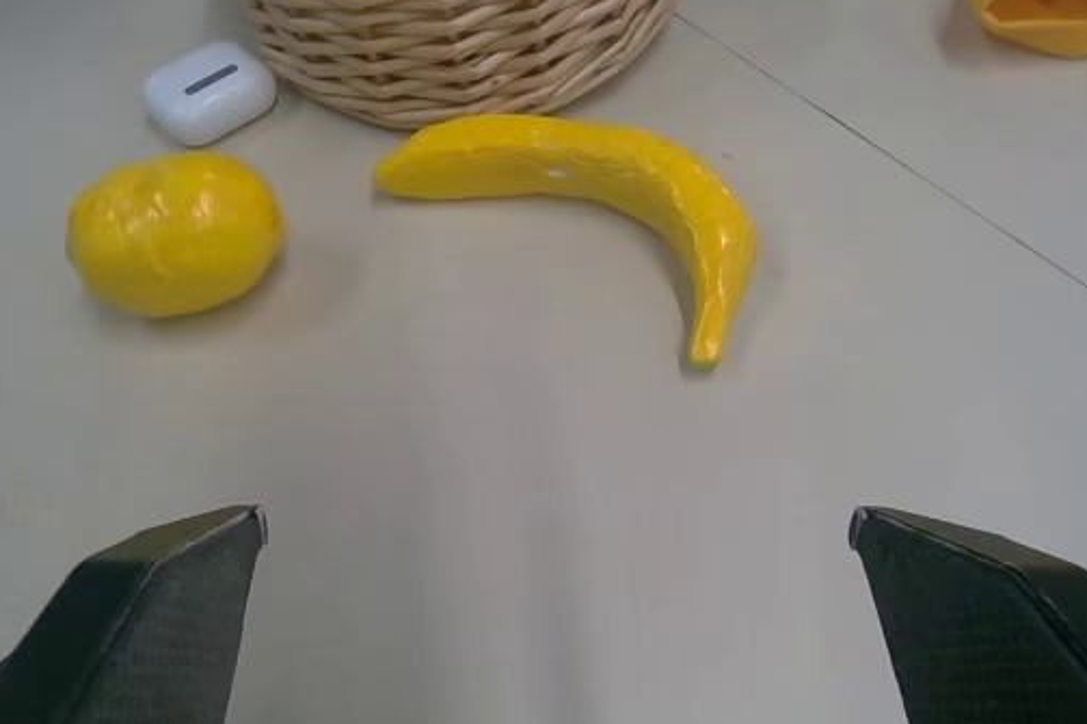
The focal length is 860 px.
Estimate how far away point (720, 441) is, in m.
0.270
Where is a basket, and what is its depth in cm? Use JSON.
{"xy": [400, 31], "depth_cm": 31.4}
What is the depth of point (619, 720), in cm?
22.7
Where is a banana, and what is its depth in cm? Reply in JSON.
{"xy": [474, 156], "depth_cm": 31.4}
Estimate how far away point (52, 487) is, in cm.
28.2
